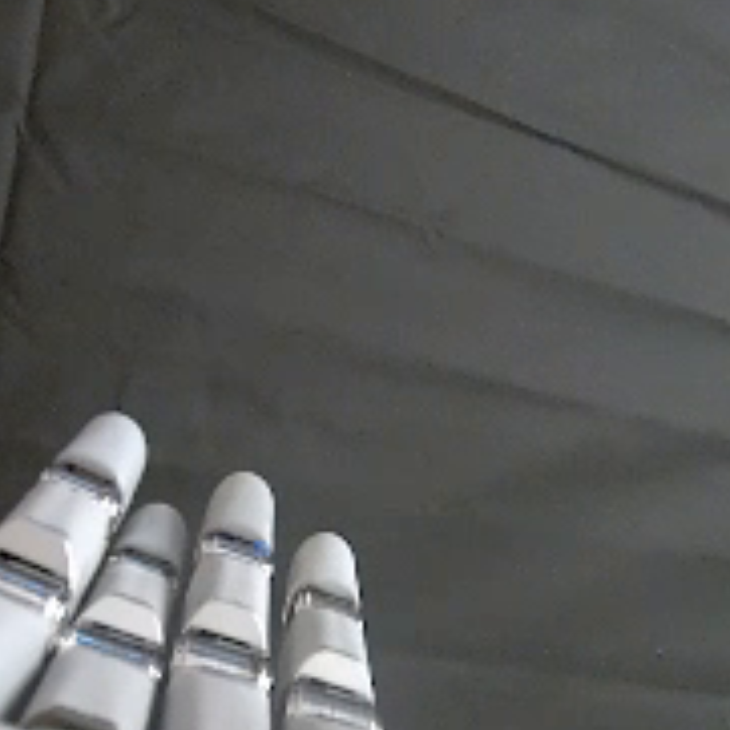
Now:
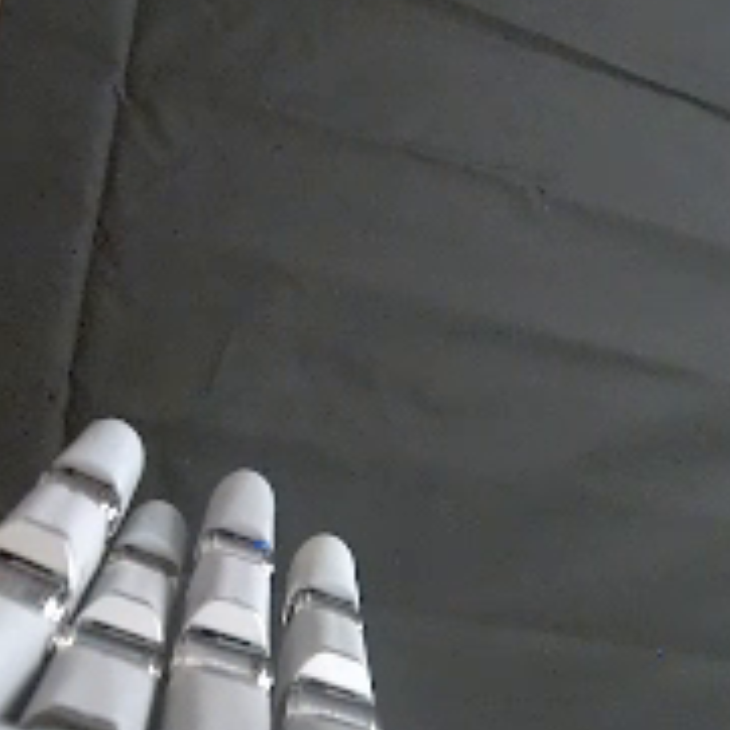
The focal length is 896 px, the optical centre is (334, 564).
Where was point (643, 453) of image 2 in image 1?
[544, 483]
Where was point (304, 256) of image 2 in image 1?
[209, 290]
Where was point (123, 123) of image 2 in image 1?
[24, 156]
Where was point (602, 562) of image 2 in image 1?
[509, 590]
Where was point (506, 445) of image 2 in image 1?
[412, 476]
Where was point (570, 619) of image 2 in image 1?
[480, 646]
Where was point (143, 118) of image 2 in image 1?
[44, 153]
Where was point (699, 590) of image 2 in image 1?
[602, 616]
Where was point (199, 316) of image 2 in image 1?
[104, 348]
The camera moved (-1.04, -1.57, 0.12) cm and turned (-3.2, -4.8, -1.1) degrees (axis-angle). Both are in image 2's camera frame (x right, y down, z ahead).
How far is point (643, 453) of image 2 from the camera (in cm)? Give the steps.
Same point in image 1: (544, 483)
Lens distortion: small, but non-square pixels can throw off triangulation
Estimated depth ~ 67.8 cm
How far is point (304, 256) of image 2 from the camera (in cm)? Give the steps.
Same point in image 1: (209, 290)
Lens distortion: small, but non-square pixels can throw off triangulation
Estimated depth ~ 60.2 cm
